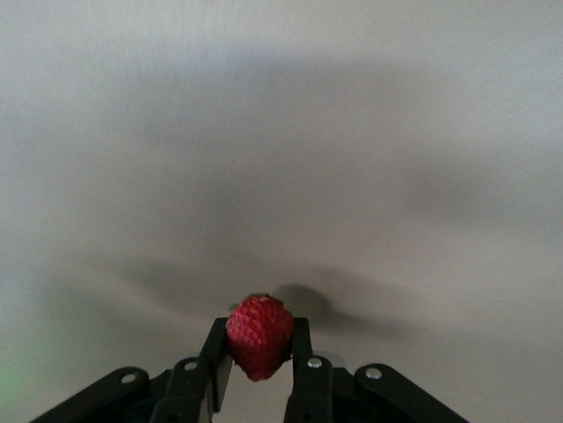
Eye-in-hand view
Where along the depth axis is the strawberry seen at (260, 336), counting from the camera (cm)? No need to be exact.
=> 14 centimeters
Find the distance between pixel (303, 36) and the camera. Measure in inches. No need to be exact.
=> 5 inches
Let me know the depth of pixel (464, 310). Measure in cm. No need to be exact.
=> 14 centimeters
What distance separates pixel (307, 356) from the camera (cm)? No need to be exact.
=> 12 centimeters
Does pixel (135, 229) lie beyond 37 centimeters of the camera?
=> no
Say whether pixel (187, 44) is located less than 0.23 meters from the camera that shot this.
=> yes
